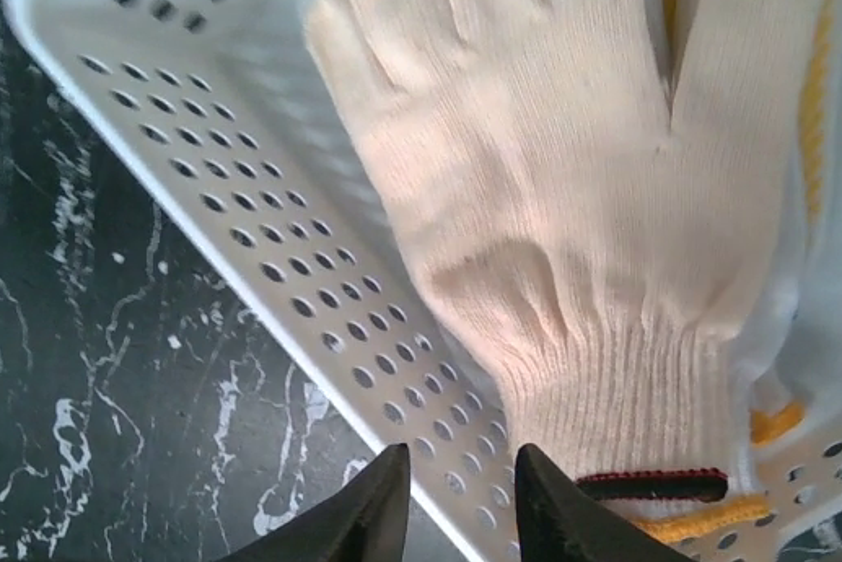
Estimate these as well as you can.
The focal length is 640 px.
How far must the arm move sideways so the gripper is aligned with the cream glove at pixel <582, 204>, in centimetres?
3.6 centimetres right.

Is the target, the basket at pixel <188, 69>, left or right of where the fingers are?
Left.

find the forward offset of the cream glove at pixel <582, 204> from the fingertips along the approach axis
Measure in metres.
Around 0.086 metres.

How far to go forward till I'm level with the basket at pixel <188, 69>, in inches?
Around 6.6 inches.

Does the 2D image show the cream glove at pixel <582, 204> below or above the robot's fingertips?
Above.

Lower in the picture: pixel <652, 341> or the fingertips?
The fingertips.

